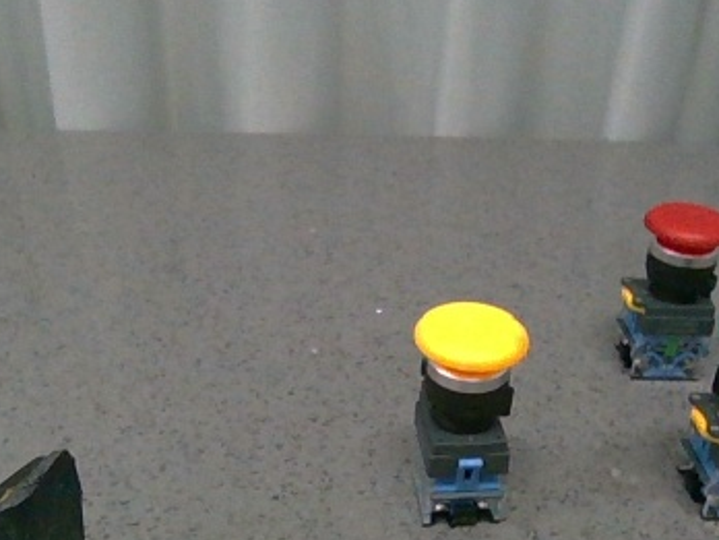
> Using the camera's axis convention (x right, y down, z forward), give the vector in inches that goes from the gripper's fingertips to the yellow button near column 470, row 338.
(1.5, -0.3, 6.9)
